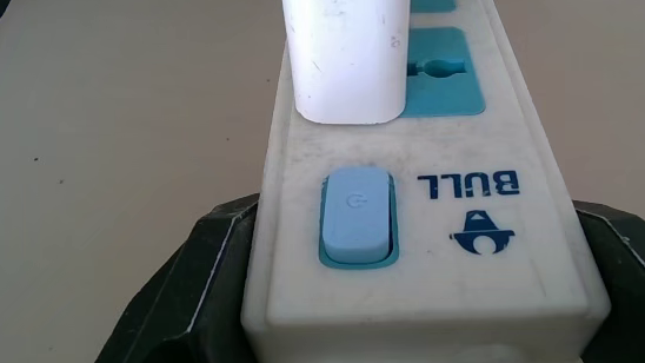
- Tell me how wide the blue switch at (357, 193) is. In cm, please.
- Roughly 1.1 cm.
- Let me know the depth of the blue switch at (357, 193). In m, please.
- Roughly 0.079 m.
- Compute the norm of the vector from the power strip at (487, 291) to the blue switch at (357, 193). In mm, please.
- Roughly 26 mm.
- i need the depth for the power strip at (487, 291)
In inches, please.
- Roughly 2.7 in.
